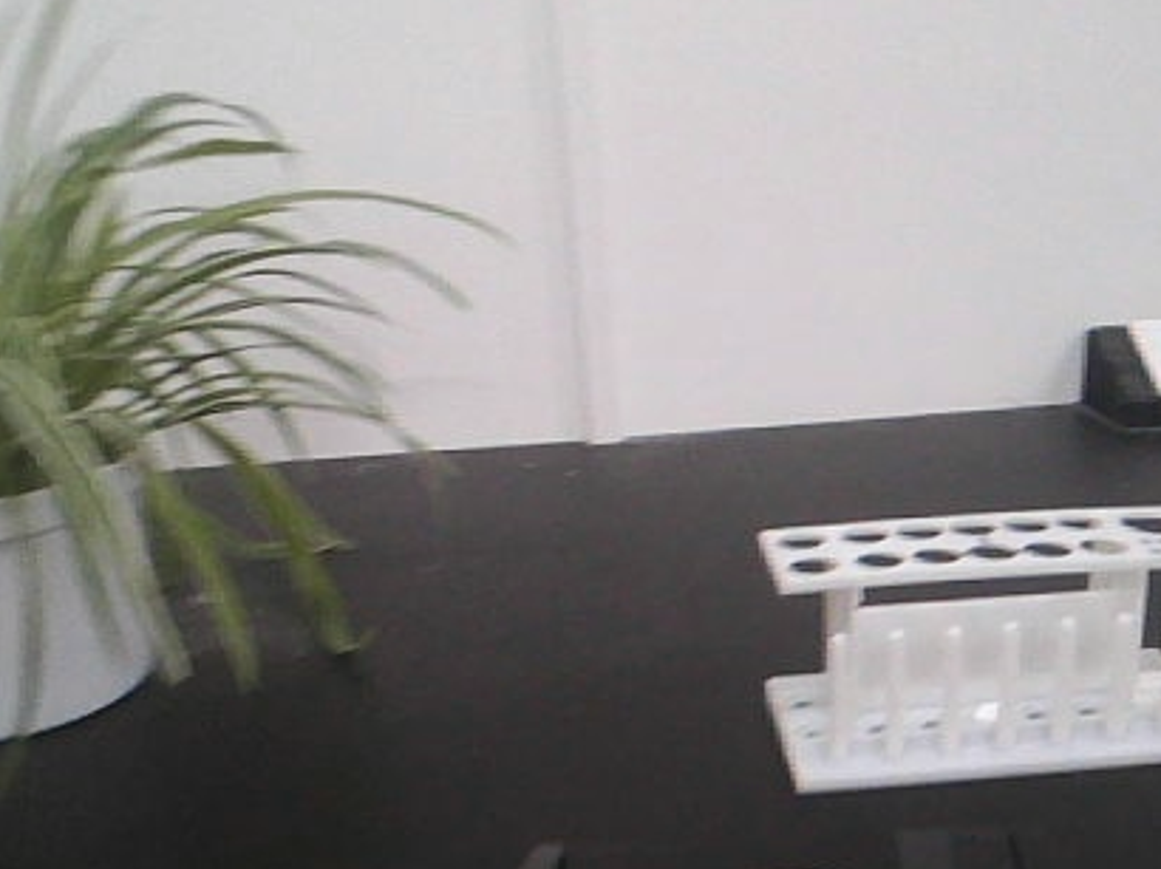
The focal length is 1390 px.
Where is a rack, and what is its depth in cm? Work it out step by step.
Position in the image: (998, 649)
Endpoints: (991, 512), (1010, 775)
Size in the image = sqrt((1010 - 991)^2 + (775 - 512)^2) = 264 px
True size: about 13.7 cm
Depth = focal length * true size / size in the image = 1390 * 13.7 / 264 = 72.1 cm
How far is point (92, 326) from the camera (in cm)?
71.4
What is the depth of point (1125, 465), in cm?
110.6
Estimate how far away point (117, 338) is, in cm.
72.1
